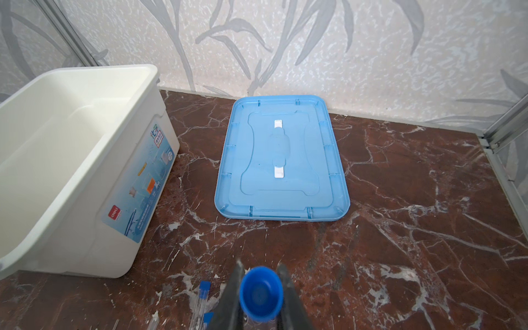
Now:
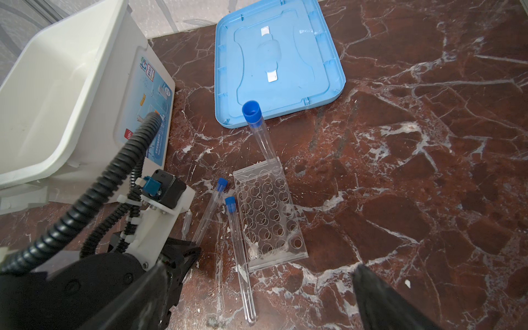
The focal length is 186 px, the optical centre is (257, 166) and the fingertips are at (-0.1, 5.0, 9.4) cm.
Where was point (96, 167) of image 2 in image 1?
[58, 262]
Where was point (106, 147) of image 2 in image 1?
[82, 234]
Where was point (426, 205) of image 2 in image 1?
out of view
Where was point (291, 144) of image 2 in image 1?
[288, 256]
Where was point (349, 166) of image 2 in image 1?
[347, 305]
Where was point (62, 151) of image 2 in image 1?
[21, 255]
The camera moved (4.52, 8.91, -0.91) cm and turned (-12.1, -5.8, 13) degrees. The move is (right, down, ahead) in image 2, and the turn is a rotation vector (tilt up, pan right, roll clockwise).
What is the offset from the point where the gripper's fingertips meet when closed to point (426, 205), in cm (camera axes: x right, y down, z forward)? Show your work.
Same point in image 1: out of view, so can't triangulate
Depth ≈ 23.6 cm
Right of the camera ≈ 21.5 cm
Down from the camera ≈ 4.6 cm
Offset = (right, down, depth) - fingertips = (21.5, 4.6, 23.6) - (-0.1, 5.0, 9.4) = (21.6, -0.4, 14.2) cm
Between the fingers? no
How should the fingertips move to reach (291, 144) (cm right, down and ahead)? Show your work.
Same point in image 1: (288, 256)
Lens distortion: small, but non-square pixels can throw off triangulation
Depth ≈ 32.0 cm
Right of the camera ≈ 5.9 cm
Down from the camera ≈ -3.6 cm
Offset = (right, down, depth) - fingertips = (5.9, -3.6, 32.0) - (-0.1, 5.0, 9.4) = (6.0, -8.6, 22.6) cm
Between the fingers? no
